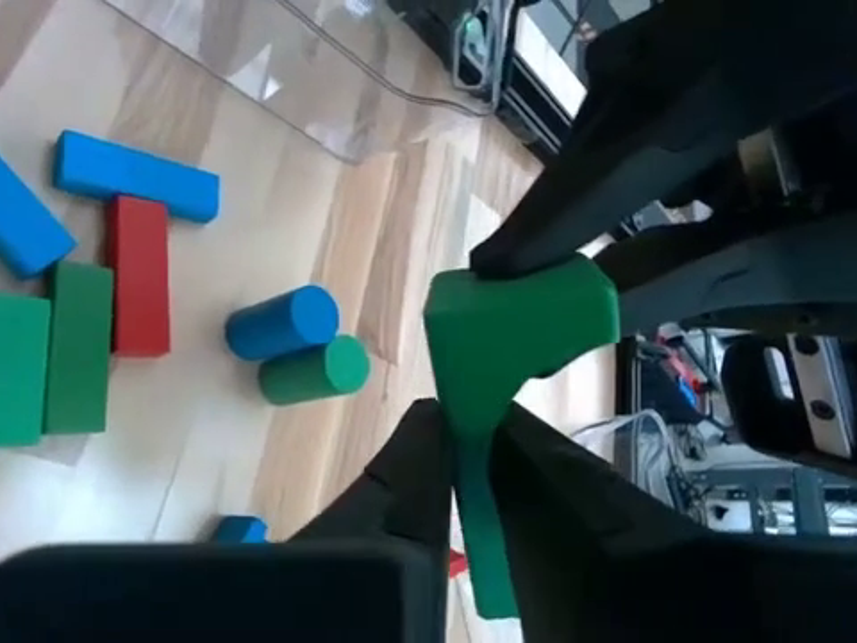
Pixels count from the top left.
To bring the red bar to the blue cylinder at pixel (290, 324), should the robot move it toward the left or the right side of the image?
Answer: right
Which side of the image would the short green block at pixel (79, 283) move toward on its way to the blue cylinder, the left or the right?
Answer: right
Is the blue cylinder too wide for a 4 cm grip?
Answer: no
